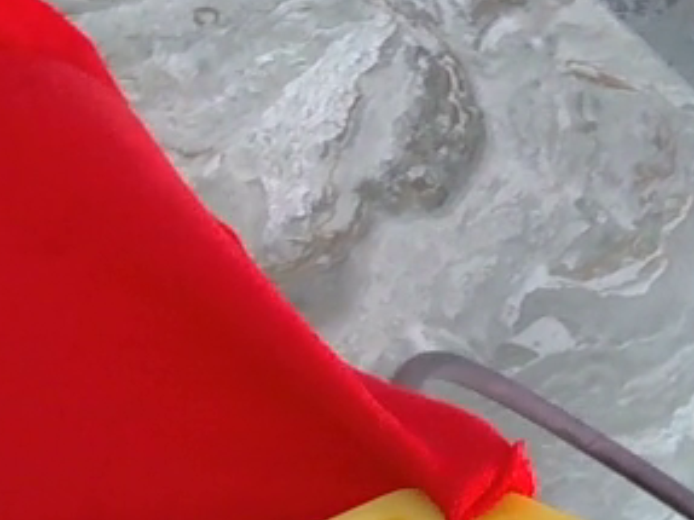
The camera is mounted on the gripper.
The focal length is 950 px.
Compared with the spot at pixel (535, 395), is the spot at pixel (612, 226) closer to the camera?
Options: Yes | No
No
Can you see whether the spot at pixel (622, 351) or the spot at pixel (651, 3) is farther from the camera?
Options: the spot at pixel (651, 3) | the spot at pixel (622, 351)
the spot at pixel (651, 3)
Estimate the camera's range to the spot at pixel (371, 8).
Options: 11.4 in | 20.5 in
20.5 in
